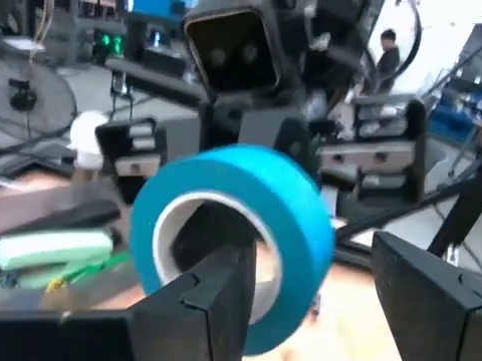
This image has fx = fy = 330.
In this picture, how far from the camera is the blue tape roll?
3.2 in or so.
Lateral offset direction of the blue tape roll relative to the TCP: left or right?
The blue tape roll? left.
